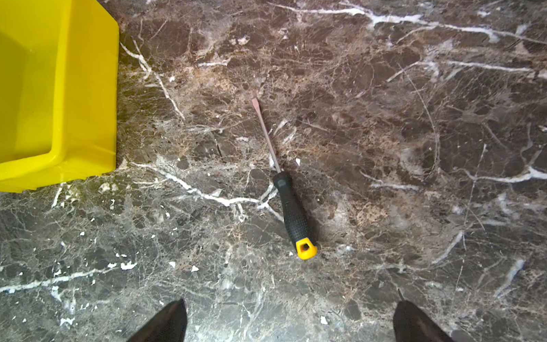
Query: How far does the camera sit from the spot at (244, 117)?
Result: About 0.291 meters.
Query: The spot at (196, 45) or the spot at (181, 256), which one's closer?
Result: The spot at (181, 256).
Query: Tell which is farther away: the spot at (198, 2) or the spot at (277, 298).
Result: The spot at (198, 2).
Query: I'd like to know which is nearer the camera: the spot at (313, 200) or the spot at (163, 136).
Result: The spot at (313, 200).
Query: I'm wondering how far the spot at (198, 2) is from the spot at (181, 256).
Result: About 0.327 meters.
